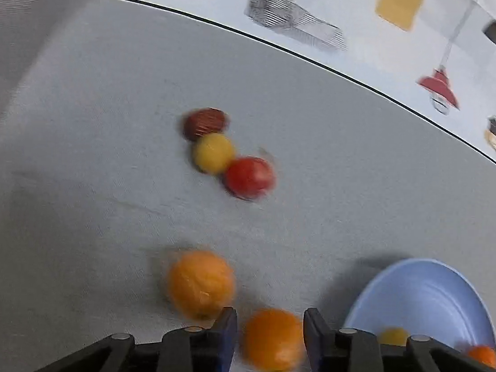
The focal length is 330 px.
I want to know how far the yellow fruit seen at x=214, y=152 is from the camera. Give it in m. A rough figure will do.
0.21m

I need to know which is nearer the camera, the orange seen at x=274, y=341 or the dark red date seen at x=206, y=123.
the orange

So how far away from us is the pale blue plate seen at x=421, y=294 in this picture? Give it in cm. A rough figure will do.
26cm

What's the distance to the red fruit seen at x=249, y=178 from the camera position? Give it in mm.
213mm

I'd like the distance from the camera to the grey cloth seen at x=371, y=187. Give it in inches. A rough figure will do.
11in

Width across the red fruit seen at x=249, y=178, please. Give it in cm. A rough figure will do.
3cm

